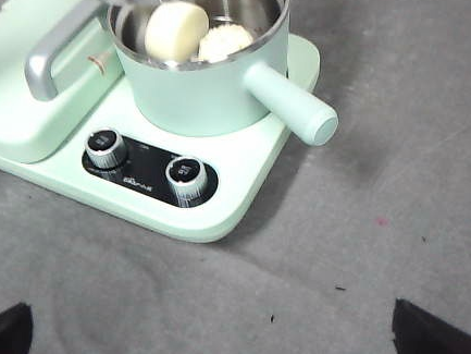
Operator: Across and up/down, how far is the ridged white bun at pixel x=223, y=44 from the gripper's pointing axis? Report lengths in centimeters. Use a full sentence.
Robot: The alignment correction needed for the ridged white bun at pixel x=223, y=44 in the gripper's frame is 1.0cm to the right and 4.4cm up.
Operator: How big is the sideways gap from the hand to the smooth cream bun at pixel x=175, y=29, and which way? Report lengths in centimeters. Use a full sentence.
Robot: The sideways correction needed to align the end effector with the smooth cream bun at pixel x=175, y=29 is 3.3cm to the left.
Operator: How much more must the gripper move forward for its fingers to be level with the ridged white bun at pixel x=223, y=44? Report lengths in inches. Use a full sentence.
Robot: For the fingertips to be even with the ridged white bun at pixel x=223, y=44, the arm must advance 13.6in.
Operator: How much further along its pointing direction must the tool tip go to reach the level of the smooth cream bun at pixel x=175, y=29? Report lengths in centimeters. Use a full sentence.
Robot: The forward distance from the fingertips along the approach axis to the smooth cream bun at pixel x=175, y=29 is 35.7cm.
